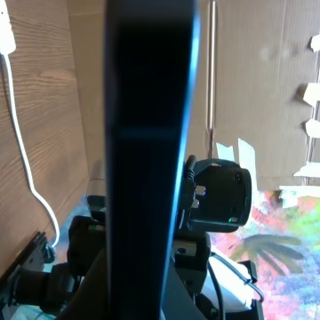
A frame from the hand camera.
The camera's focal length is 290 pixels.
In this photo, of the surface at (3, 52) and the dark bar at (149, 133), the more distant one is the surface at (3, 52).
Seen from the camera, the surface at (241, 123) lies at a depth of 97.9 centimeters.
The real-world distance between the dark bar at (149, 133) and the surface at (3, 52) is approximately 58.2 centimeters.
The depth of the surface at (3, 226) is 54.3 centimeters.
The surface at (306, 222) is at a depth of 109.6 centimeters.
